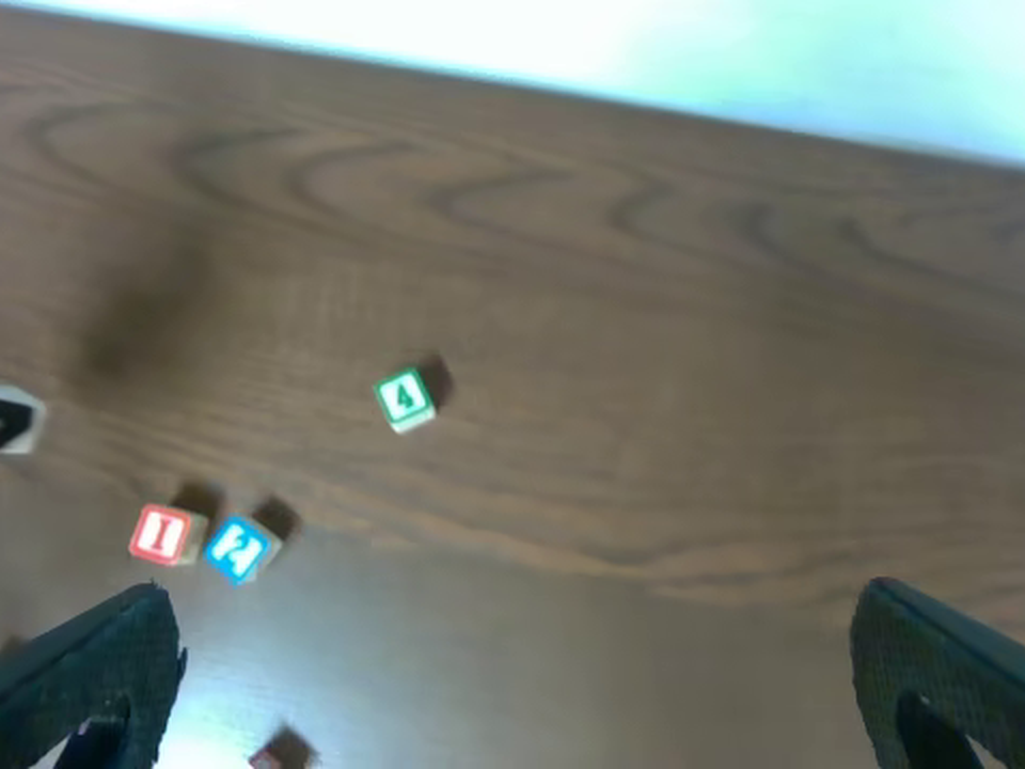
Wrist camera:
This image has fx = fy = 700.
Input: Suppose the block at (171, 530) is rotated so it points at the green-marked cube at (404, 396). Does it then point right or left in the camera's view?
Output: right
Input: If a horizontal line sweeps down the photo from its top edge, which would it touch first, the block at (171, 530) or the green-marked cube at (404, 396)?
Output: the green-marked cube
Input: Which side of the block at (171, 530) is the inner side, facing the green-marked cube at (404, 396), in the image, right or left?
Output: right
